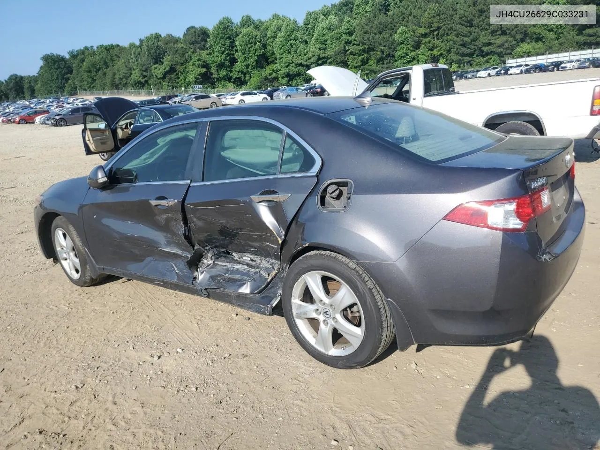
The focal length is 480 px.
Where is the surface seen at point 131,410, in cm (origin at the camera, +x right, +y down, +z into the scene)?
(-103, 114, 297)

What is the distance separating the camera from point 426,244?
258cm

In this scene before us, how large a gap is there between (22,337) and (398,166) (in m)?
3.38

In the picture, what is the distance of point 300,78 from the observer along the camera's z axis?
77.3m

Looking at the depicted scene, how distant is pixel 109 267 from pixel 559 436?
369cm

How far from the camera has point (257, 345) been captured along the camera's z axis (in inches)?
141

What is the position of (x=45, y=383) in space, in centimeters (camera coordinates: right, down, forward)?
(-175, 109, 333)

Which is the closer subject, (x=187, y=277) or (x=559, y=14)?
(x=187, y=277)

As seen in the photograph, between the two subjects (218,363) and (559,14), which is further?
(559,14)

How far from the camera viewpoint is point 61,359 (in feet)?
11.9

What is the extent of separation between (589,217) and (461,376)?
350cm

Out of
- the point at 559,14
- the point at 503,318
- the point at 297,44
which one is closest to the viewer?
the point at 503,318

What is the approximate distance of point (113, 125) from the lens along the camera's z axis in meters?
12.1

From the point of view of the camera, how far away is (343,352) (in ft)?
10.0

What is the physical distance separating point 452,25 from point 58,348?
75.7 metres

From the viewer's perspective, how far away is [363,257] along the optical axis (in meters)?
2.75

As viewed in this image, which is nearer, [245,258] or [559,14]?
[245,258]

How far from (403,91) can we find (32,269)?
774 cm

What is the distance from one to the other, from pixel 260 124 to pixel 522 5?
80.7m

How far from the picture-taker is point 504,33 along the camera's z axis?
69.0 metres

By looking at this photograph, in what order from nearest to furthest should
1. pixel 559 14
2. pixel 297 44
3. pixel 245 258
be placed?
pixel 245 258 → pixel 559 14 → pixel 297 44

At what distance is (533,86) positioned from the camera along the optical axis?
7703 mm

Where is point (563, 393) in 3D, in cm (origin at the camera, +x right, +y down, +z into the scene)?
(147, 94, 269)
